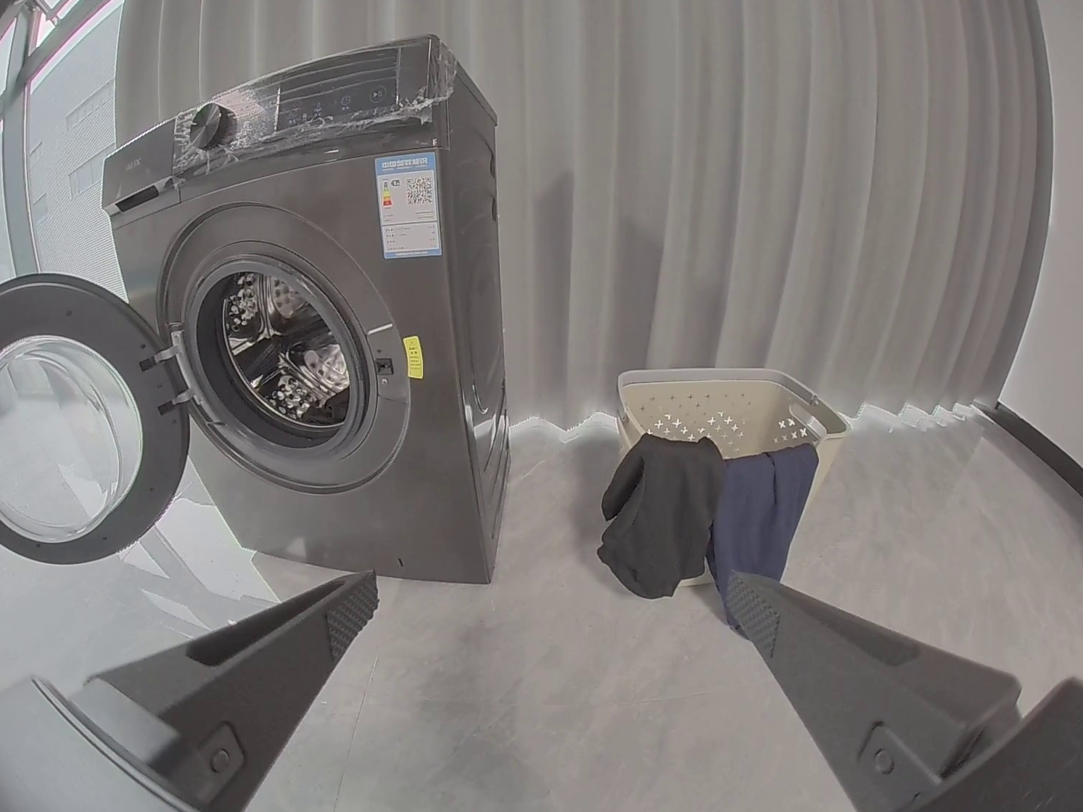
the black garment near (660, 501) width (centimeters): 16.7
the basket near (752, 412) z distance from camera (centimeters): 74.7
